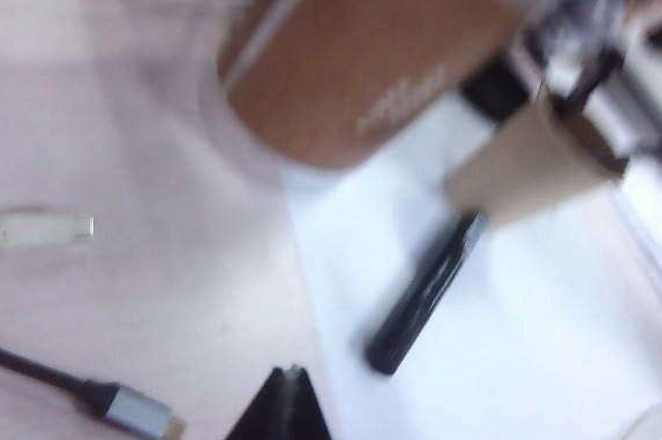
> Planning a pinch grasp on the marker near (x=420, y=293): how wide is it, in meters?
0.018 meters
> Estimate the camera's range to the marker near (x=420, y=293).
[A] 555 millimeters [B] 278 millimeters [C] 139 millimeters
B
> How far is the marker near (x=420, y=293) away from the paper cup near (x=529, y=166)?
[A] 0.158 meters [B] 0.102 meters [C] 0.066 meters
B
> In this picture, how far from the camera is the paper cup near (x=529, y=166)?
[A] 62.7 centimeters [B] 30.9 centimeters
B
